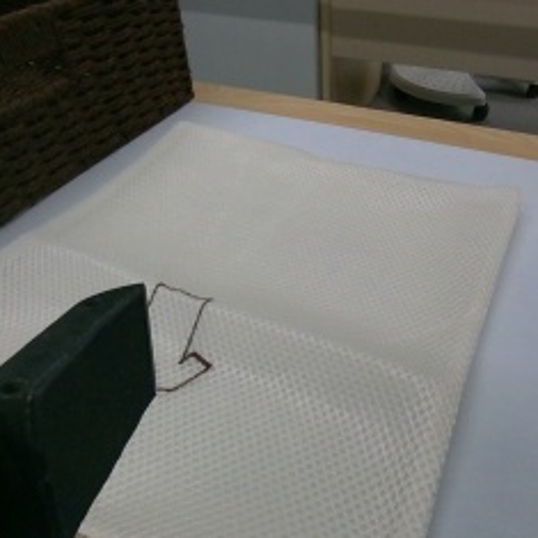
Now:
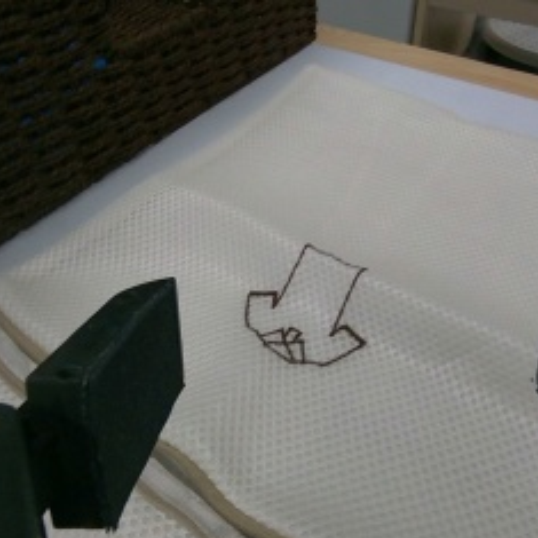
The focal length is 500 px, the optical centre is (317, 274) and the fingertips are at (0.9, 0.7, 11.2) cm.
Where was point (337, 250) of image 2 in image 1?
[189, 286]
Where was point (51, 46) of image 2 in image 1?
out of view
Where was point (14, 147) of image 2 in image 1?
out of view
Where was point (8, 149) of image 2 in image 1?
out of view
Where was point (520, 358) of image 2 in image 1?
[351, 364]
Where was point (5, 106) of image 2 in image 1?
out of view
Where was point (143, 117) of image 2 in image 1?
[13, 183]
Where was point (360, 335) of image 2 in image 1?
[207, 359]
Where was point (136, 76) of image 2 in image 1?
[0, 146]
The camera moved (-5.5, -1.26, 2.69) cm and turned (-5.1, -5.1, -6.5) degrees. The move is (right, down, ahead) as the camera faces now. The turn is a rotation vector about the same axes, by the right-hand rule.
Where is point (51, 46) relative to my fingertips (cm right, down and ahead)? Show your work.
Match in image 1: out of view, so can't triangulate
Depth ≈ 25.4 cm
Right of the camera ≈ -13.7 cm
Down from the camera ≈ -11.7 cm
From the fingertips = (right, down, depth) - fingertips = (-13.7, -11.7, 25.4) - (0.9, 0.7, 11.2) = (-14.6, -12.4, 14.2) cm
Between the fingers? no
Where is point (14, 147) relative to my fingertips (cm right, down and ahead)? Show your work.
Match in image 1: out of view, so can't triangulate
Depth ≈ 25.8 cm
Right of the camera ≈ -15.8 cm
Down from the camera ≈ -6.6 cm
From the fingertips = (right, down, depth) - fingertips = (-15.8, -6.6, 25.8) - (0.9, 0.7, 11.2) = (-16.7, -7.3, 14.6) cm
Between the fingers? no
